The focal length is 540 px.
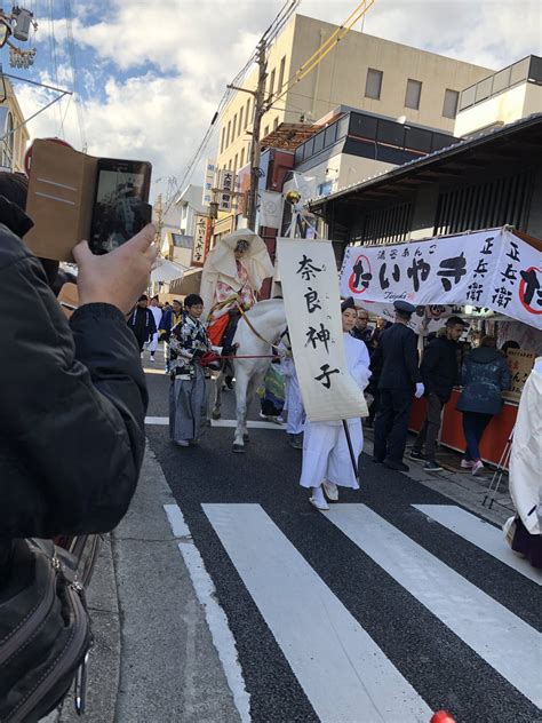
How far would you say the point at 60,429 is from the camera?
91 cm

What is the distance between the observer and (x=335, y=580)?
13.3ft

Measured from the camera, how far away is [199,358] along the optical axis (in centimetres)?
743

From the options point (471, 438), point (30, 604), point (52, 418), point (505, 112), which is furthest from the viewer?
point (505, 112)

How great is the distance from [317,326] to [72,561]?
13.3 feet

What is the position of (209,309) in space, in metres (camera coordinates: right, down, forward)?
(-1.01, -0.85, 8.80)

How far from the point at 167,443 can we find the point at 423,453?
393cm

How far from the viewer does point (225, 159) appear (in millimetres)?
39781

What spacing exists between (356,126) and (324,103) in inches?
535

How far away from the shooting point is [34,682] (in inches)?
44.3

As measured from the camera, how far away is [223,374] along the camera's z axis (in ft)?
30.8

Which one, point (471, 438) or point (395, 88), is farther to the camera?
point (395, 88)

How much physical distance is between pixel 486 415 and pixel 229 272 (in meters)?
4.48

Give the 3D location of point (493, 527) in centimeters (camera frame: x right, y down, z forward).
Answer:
(229, 172, 552)

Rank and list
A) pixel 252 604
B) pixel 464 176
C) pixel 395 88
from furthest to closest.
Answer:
pixel 395 88 > pixel 464 176 > pixel 252 604

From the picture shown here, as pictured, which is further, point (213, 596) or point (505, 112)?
point (505, 112)

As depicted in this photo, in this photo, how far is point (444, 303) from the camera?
7340 mm

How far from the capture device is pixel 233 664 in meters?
2.95

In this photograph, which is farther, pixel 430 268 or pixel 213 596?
pixel 430 268

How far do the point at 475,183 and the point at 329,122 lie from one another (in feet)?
39.9

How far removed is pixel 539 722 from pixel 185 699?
5.90 ft

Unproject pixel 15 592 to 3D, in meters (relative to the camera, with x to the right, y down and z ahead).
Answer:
(-0.52, 0.47, 1.09)

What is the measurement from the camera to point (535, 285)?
6.67 meters
